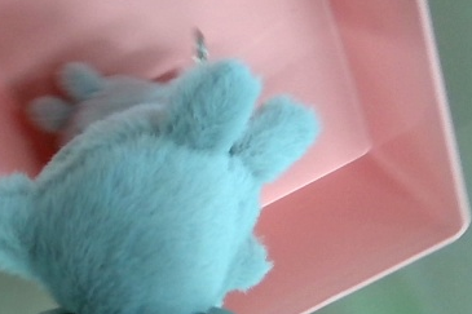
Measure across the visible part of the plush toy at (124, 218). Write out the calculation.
True size ~ 7.8 cm
Edge pixels: (57, 300), (248, 69)
Size in pixels = sqrt((248 - 57)**2 + (300 - 69)**2) = 300 px
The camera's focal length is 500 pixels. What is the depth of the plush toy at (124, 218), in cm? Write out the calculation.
Depth = focal length * true size / size in pixels = 500 * 7.8 / 300 = 13.0 cm
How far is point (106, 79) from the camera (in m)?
0.326
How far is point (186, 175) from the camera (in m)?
0.127
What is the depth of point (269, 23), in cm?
34.2
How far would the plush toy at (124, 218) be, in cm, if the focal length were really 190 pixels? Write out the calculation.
Depth = focal length * true size / size in pixels = 190 * 7.8 / 300 = 4.9 cm
